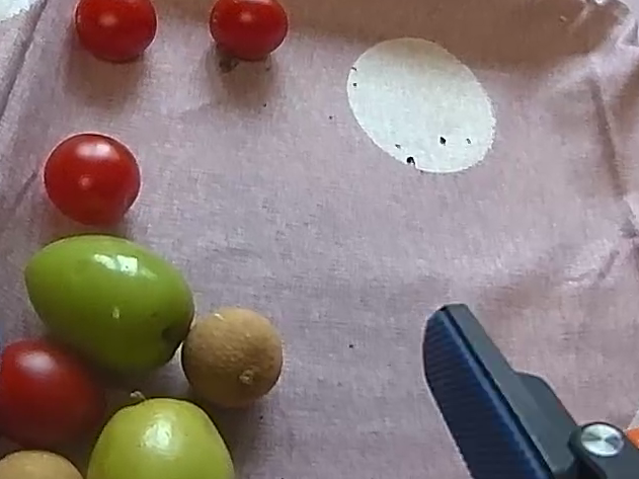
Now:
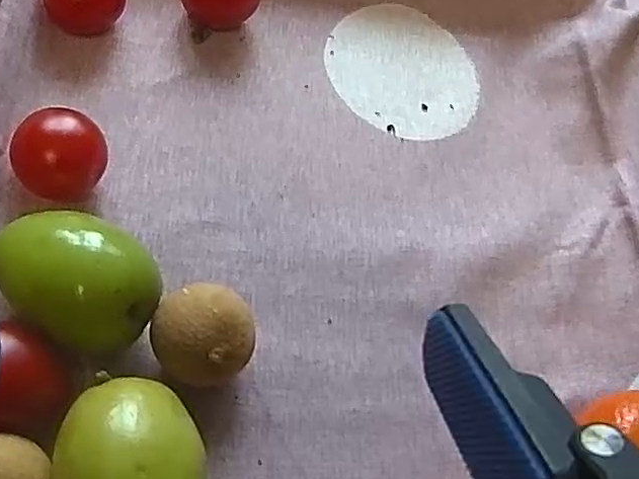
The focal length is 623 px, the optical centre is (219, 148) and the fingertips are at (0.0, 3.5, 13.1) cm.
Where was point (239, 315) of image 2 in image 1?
[269, 339]
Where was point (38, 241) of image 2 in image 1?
[76, 264]
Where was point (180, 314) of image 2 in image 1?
[214, 337]
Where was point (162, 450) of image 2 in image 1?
[196, 467]
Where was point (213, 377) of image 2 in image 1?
[241, 398]
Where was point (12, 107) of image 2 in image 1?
[46, 131]
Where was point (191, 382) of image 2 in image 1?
[221, 402]
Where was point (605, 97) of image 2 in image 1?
[616, 131]
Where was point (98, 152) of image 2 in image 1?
[131, 177]
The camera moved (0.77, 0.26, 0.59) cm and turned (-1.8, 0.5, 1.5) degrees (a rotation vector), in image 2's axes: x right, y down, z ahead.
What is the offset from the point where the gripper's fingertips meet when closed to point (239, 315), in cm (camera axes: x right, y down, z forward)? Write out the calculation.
Match in image 1: (269, 339)
Lens distortion: small
Without the rotation = (269, 339) rotated by (1.8, -0.5, -1.5) degrees = (268, 316)
Parallax in x = 268 − 239 = 29 px
Pixels from centre = 268 − 219 = 49 px
Depth = (focal length × move right − pixels from centre × move ahead) / parallax = (623 × 0.77 − 49 × 0.59) / 29 = (479.71 − 28.91) / 29 = 450.8 / 29 = 15.5 cm
Right of the camera = (x − centre x) × depth / focal length = (239 − 219) × 15.5 / 623 = 0.5 cm
Down from the camera = (y − centre y) × depth / focal length = (315 − 148) × 15.5 / 623 = 4.2 cm
Offset = (right, down, depth) − fingertips = (0.5, 4.2, 15.5) − (0.0, 3.5, 13.1) = (0.5, 0.7, 2.4) cm
Between the fingers? no
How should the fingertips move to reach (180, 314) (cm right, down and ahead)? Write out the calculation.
Match in image 1: (214, 337)
Lens distortion: small
Without the rotation = (214, 337) rotated by (1.8, -0.5, -1.5) degrees = (213, 316)
Parallax in x = 213 − 180 = 33 px
Pixels from centre = 213 − 219 = -6 px
Depth = (focal length × move right − pixels from centre × move ahead) / parallax = (623 × 0.77 − (-6) × 0.59) / 33 = (479.71 − (-3.54)) / 33 = 483.25 / 33 = 14.6 cm
Right of the camera = (x − centre x) × depth / focal length = (180 − 219) × 14.6 / 623 = -0.9 cm
Down from the camera = (y − centre y) × depth / focal length = (314 − 148) × 14.6 / 623 = 3.9 cm
Offset = (right, down, depth) − fingertips = (-0.9, 3.9, 14.6) − (0.0, 3.5, 13.1) = (-0.9, 0.4, 1.5) cm
Between the fingers? maybe
